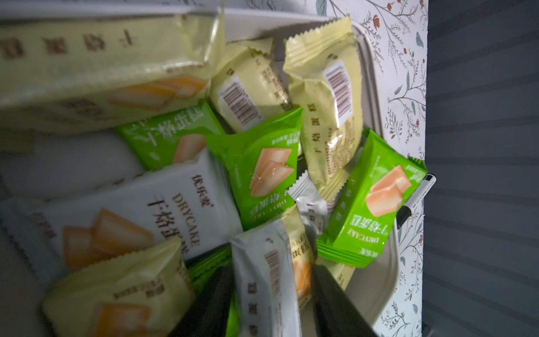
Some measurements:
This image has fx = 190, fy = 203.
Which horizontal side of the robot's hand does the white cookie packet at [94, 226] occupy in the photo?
left
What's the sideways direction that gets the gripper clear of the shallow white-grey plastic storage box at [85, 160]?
right
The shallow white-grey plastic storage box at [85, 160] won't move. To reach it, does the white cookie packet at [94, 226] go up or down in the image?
up
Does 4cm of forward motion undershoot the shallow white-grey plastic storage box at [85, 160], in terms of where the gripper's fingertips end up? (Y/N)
N
